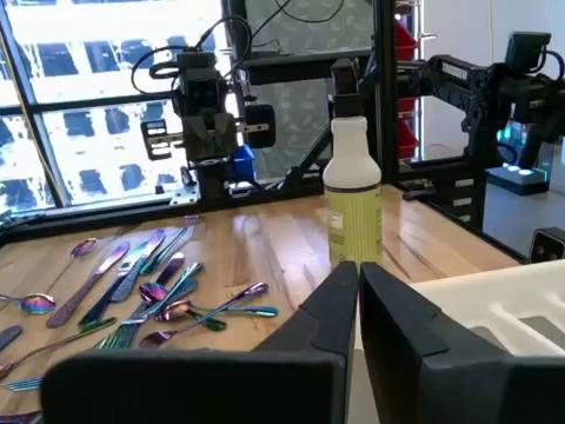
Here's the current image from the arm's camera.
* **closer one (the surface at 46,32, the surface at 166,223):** the surface at 166,223
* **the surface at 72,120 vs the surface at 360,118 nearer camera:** the surface at 360,118
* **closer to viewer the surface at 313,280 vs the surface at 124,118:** the surface at 313,280
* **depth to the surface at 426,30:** 251 cm
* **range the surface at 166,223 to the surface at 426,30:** 249 cm
